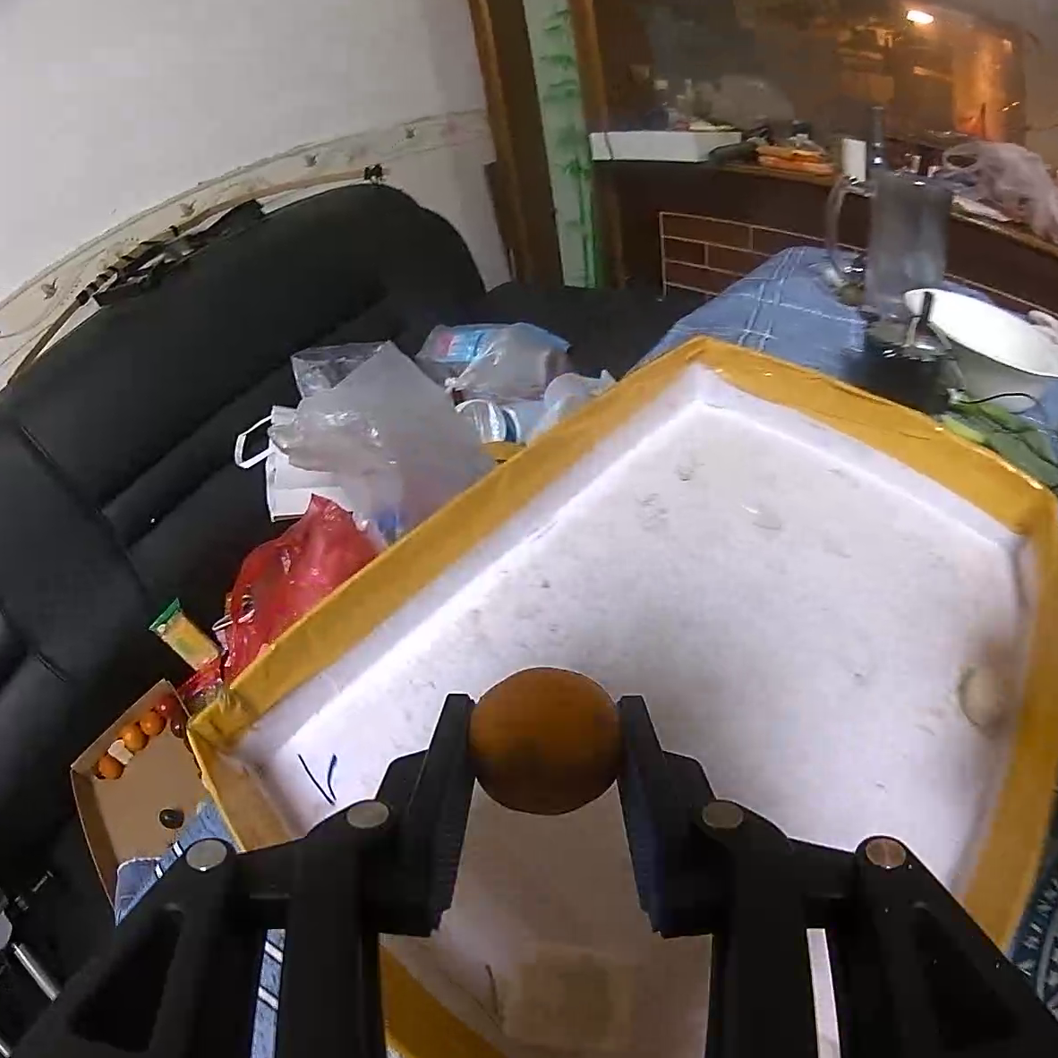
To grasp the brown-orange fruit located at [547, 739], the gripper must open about 2.8 cm.
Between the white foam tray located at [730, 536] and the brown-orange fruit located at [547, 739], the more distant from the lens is the white foam tray.
